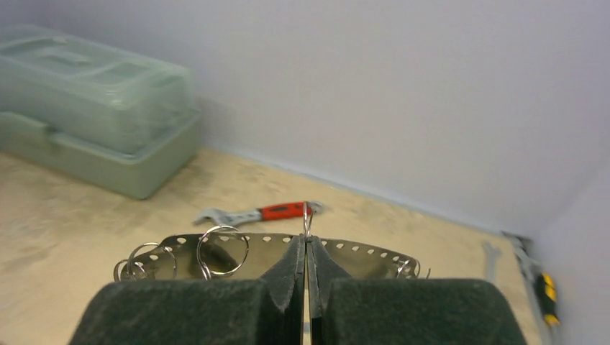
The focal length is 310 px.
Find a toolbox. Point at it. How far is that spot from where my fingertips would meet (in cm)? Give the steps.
Where the fingertips would meet: pixel (306, 232), depth ≈ 14.8 cm
Toolbox: pixel (100, 116), depth ≈ 49.8 cm
Ahead = object depth - fingertip depth = 49.8 - 14.8 = 35.0 cm
Right of the fingertips ≈ -33.7 cm
Down from the fingertips ≈ -12.3 cm
Total distance = √(ahead² + right² + down²) = √(35.0² + (-33.7)² + (-12.3)²) = 50.1 cm
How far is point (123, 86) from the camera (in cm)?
50.8
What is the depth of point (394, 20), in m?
0.529
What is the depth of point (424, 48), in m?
0.540
